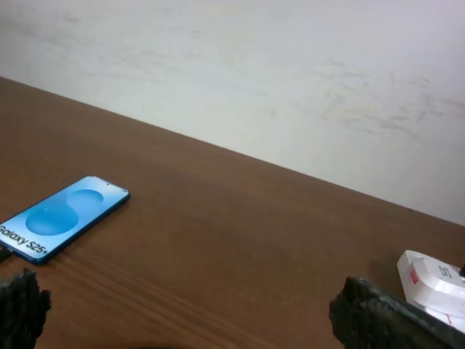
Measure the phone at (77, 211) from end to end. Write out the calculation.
True size ≈ 15.7 cm
Edges: (10, 249), (121, 188)
Size in the image = √((121 - 10)² + (249 - 188)²) = 127 px
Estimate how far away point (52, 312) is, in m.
0.270
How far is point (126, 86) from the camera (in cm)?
68.9
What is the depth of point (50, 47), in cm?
71.5
